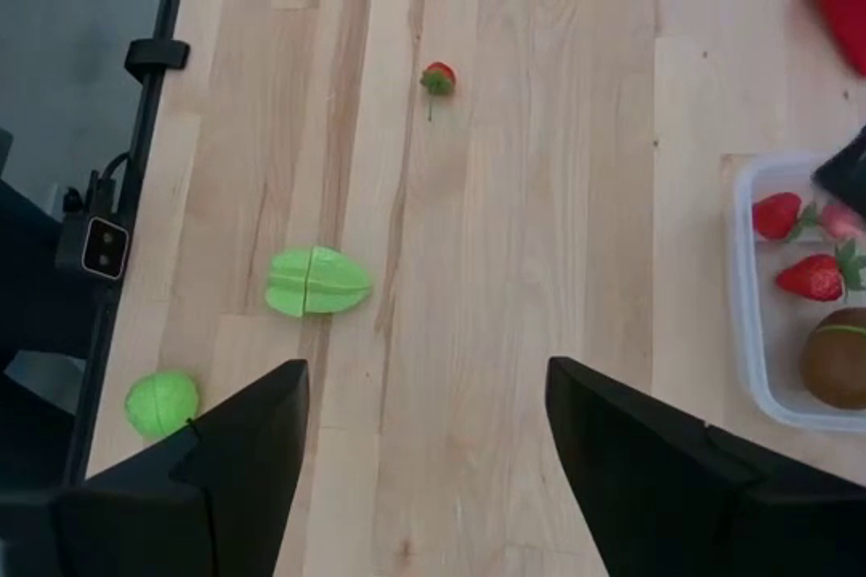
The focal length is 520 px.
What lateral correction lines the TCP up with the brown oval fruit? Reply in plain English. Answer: My estimate is 27.4 centimeters right.
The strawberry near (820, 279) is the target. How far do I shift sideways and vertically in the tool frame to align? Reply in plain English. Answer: It's 27.8 centimeters right and 5.4 centimeters down in the gripper's frame.
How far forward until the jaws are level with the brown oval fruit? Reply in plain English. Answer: Looks like 18.3 centimeters.
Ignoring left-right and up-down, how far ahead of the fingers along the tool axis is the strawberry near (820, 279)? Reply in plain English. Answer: 21.9 centimeters.
